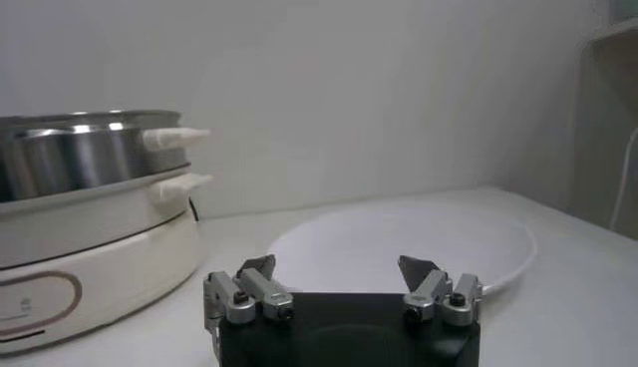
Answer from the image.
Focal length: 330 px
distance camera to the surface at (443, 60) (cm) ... 67
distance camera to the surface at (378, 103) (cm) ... 69
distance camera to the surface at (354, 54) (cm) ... 66
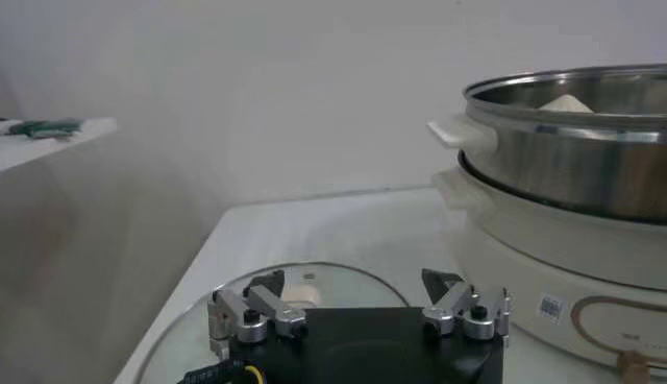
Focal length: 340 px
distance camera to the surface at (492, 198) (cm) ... 31
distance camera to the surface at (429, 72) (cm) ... 59
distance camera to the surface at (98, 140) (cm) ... 63
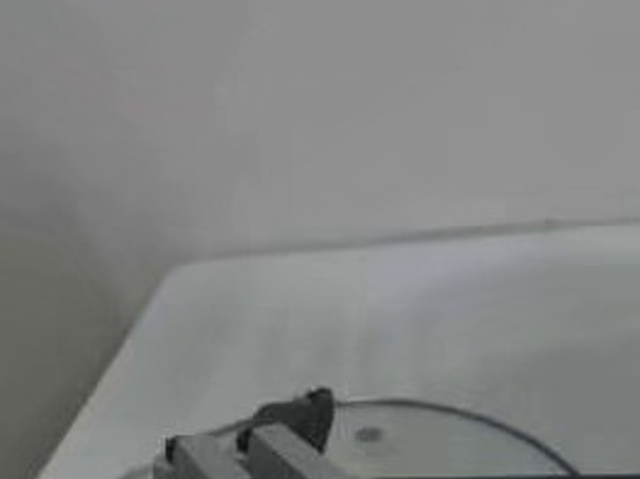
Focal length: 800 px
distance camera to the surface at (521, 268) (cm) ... 60
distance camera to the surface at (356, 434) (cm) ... 44
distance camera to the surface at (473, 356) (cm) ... 51
